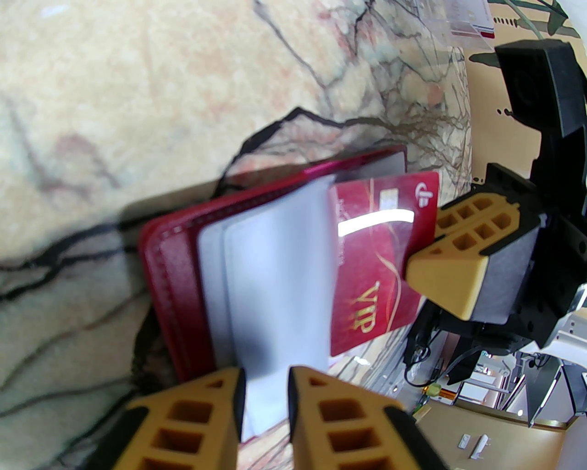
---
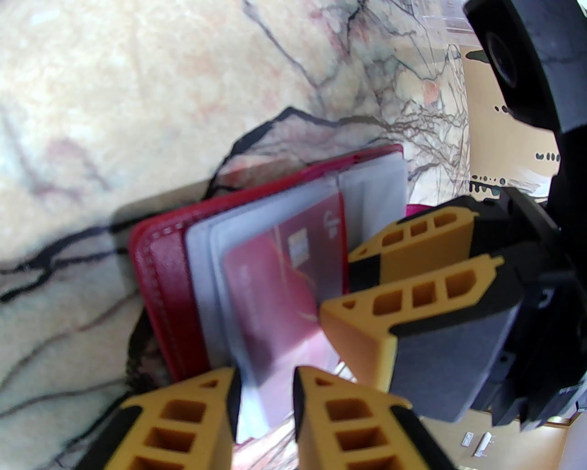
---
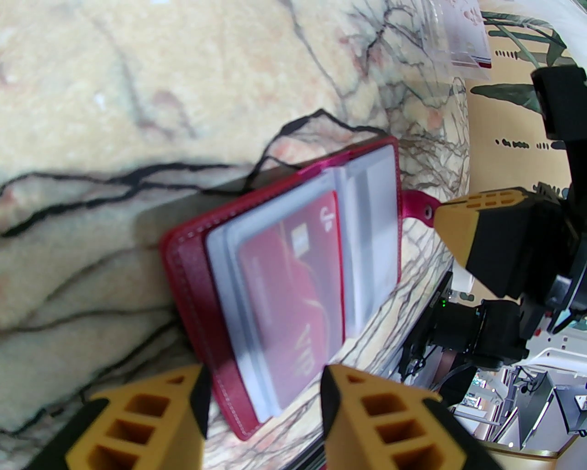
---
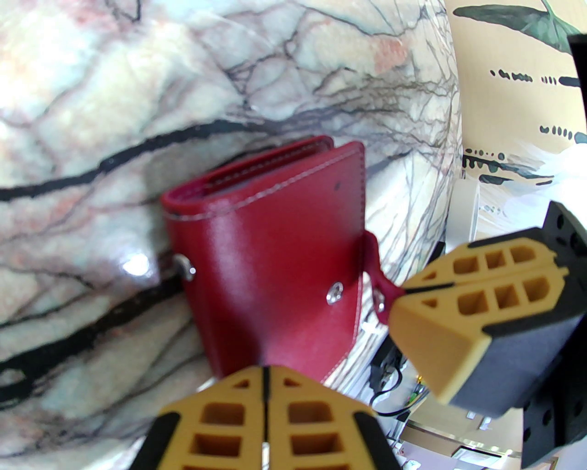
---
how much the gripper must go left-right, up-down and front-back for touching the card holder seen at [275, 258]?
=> right by 0.8cm, up by 3.8cm, forward by 0.7cm
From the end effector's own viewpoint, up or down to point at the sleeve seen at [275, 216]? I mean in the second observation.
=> up
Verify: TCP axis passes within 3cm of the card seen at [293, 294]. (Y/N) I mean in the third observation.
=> Y
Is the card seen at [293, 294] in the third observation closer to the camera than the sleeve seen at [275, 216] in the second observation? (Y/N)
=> N
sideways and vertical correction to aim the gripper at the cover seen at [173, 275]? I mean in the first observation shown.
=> left by 1.6cm, up by 4.2cm
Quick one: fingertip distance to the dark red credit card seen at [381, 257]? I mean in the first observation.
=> 6.9cm
